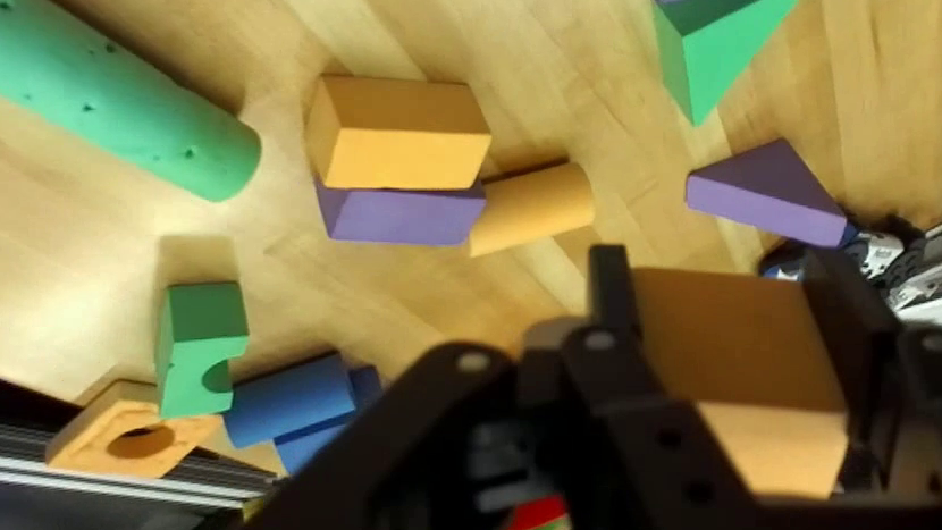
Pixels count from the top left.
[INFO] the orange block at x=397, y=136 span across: 0.05 m
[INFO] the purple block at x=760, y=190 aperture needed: 0.09 m
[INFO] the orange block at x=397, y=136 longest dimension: 0.09 m
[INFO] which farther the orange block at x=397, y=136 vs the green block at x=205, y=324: The green block
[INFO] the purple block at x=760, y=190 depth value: 0.56 m
